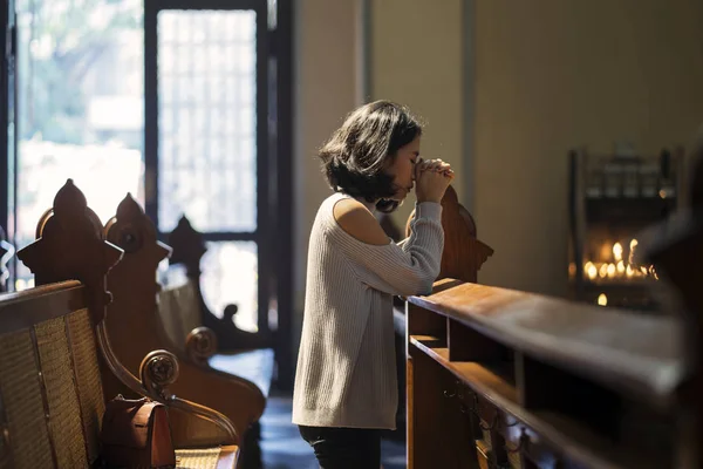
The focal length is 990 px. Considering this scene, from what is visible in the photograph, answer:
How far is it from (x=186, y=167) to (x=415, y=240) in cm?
601

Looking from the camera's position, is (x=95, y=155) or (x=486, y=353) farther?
(x=95, y=155)

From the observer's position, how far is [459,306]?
6.20 ft

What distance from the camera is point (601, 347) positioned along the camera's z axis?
3.17 ft

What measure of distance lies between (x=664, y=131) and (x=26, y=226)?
6.01m

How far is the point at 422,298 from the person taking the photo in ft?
8.29

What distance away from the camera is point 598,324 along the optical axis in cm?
110

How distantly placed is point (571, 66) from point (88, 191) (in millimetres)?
4608

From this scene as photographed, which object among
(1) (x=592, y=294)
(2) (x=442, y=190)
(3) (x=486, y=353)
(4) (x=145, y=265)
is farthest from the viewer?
(1) (x=592, y=294)

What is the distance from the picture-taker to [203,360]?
15.5 ft

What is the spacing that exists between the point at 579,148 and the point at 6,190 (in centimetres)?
468

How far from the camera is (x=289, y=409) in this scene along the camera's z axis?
7195 millimetres

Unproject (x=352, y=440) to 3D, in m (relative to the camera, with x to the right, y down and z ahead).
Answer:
(0.00, 0.51, 2.43)

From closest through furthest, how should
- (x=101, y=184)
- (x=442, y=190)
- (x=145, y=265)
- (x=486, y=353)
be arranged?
(x=486, y=353)
(x=442, y=190)
(x=145, y=265)
(x=101, y=184)

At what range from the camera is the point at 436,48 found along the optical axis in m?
7.32

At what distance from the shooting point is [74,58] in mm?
10211

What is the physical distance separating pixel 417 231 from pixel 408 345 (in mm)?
435

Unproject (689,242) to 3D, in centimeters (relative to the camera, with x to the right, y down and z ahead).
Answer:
(28, 1, 82)

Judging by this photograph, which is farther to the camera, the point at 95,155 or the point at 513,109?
the point at 95,155

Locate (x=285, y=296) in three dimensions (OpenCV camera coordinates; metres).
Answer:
(-0.53, 0.49, 7.94)

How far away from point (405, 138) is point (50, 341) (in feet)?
3.44

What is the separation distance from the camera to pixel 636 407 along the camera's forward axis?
132 centimetres

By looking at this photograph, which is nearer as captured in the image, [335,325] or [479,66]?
[335,325]
